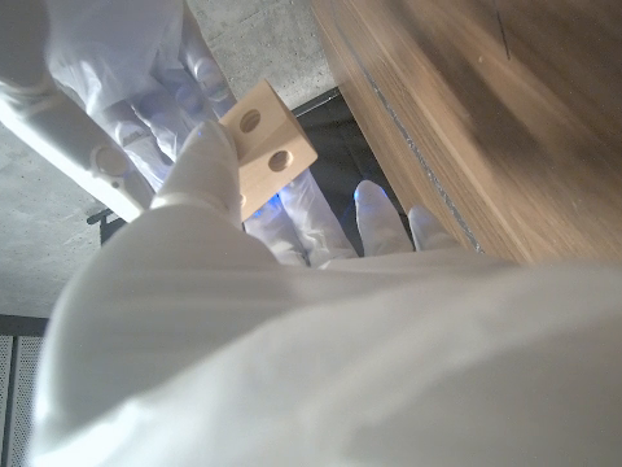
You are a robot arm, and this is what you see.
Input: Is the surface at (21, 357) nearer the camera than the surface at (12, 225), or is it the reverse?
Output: The surface at (12, 225).
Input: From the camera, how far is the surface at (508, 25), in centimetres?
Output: 13.9 cm.
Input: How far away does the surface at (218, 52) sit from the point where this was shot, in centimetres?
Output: 71.6 cm.
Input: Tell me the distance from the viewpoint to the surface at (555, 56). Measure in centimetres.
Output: 12.1 cm.
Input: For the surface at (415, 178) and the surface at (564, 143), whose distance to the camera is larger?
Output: The surface at (415, 178).
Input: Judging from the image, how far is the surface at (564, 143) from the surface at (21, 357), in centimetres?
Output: 181.2 cm.
